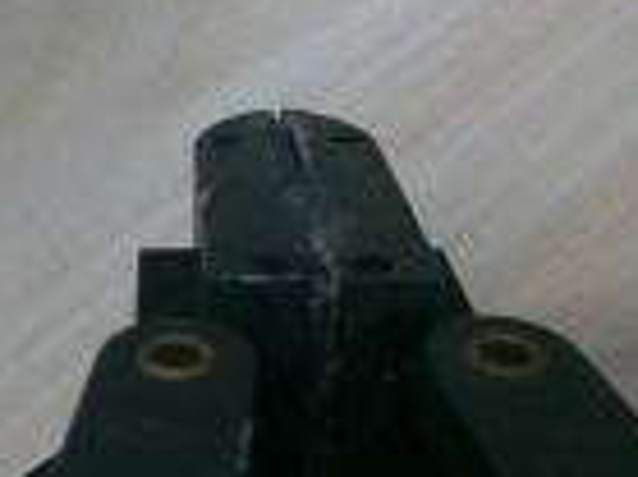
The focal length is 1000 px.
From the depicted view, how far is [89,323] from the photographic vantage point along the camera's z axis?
146 millimetres

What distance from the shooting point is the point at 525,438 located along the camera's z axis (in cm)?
6.6

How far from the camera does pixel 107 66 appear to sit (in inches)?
6.11

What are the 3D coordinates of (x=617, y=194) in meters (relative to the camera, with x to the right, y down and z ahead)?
(0.045, -0.007, 0.160)

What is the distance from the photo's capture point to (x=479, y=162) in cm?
15.9

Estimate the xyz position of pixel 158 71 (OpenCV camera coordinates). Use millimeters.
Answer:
(-26, -27, 156)

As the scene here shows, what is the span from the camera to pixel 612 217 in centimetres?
15.9

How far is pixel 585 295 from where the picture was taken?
15.6cm

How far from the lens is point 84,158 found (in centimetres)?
15.2

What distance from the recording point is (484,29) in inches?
6.46

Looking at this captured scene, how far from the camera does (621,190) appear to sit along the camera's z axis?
0.527 feet

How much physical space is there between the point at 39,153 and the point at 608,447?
0.11 metres

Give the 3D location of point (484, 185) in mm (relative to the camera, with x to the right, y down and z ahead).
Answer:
(25, -9, 158)

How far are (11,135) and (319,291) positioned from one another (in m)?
0.09
